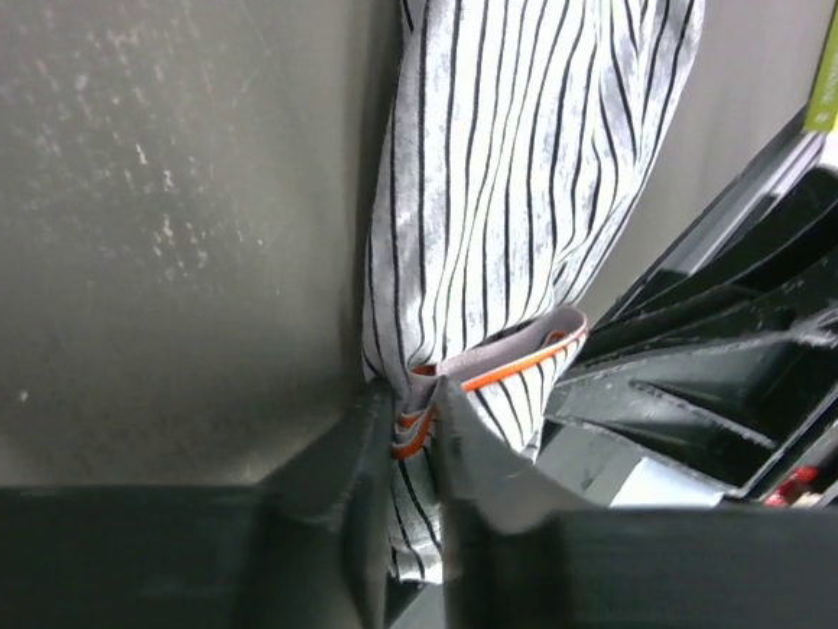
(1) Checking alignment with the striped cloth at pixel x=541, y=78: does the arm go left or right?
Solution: Right.
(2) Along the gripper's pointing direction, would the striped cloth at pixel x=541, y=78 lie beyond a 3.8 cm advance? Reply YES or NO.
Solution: YES.
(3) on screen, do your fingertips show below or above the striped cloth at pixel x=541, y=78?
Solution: Below.
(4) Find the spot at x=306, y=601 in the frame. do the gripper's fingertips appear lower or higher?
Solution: Higher.
